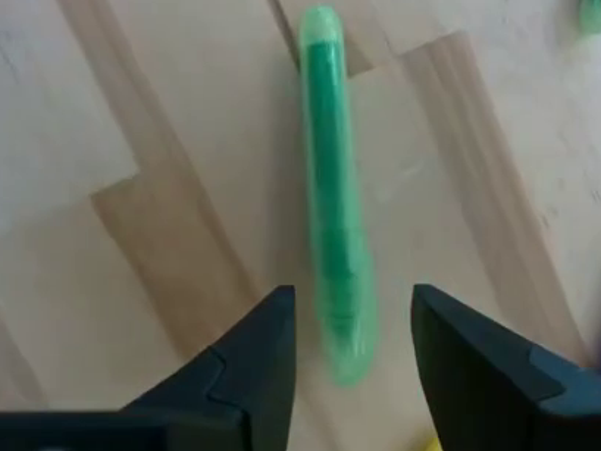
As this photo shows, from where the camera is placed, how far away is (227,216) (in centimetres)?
12.1

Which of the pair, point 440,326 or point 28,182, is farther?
point 28,182

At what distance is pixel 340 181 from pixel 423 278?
3.6cm

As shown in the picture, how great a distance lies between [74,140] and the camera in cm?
11.5

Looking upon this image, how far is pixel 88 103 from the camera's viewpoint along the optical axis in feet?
0.38

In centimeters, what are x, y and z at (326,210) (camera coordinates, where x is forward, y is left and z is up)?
(12.0, -0.7, 0.4)

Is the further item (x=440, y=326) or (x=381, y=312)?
(x=381, y=312)

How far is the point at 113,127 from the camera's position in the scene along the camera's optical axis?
0.381ft

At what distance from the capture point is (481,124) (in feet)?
0.42

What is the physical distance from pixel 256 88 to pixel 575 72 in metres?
0.09

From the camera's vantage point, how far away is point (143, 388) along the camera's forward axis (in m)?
0.12

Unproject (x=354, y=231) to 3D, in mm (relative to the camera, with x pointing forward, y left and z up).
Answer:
(122, -14, -1)

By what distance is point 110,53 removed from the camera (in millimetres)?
114

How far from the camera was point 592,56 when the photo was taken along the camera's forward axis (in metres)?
0.13

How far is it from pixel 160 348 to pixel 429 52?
10.3 centimetres

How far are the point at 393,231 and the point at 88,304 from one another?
0.08m

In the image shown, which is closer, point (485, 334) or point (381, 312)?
point (485, 334)

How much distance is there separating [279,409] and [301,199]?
0.186 ft

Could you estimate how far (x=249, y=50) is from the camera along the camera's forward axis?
0.12 m

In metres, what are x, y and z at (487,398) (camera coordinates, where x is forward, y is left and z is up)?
(0.071, -0.028, -0.026)

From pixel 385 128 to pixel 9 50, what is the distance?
91 mm
